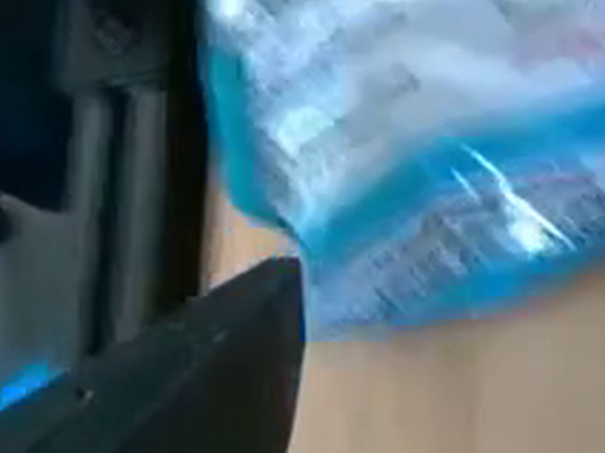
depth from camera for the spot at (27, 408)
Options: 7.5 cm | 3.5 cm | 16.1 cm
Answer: 7.5 cm
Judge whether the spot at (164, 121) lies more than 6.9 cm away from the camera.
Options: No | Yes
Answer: Yes
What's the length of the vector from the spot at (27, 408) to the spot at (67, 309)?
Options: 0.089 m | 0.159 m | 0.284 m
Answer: 0.089 m
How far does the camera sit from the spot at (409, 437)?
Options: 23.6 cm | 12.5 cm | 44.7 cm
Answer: 12.5 cm
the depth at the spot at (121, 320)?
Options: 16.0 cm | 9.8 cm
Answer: 16.0 cm
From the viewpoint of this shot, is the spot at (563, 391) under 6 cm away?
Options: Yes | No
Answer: No
